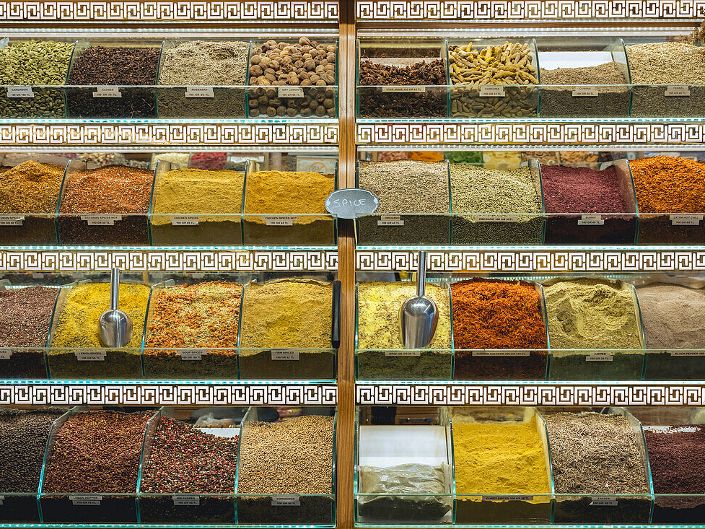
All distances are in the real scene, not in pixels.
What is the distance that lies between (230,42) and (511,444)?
1.95 metres

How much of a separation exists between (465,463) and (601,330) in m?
0.71

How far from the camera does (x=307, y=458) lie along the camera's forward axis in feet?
7.13

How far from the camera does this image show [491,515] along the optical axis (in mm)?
2079

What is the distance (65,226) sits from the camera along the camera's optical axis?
2.23m

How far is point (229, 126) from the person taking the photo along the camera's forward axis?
232cm

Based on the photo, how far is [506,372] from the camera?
7.09 ft

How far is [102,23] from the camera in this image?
8.01 feet

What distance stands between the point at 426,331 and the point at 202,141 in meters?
1.15

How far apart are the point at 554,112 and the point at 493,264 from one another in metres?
0.62

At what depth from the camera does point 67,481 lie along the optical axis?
212 cm

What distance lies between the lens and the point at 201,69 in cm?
232

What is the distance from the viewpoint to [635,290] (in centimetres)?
232

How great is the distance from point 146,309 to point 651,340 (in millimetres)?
1911

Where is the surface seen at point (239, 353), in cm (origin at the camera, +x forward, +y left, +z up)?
(213, 41, -32)

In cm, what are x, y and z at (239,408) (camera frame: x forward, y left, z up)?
(238, 46, -58)

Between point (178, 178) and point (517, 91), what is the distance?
136cm

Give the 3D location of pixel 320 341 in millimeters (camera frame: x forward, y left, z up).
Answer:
(2182, 118, -286)
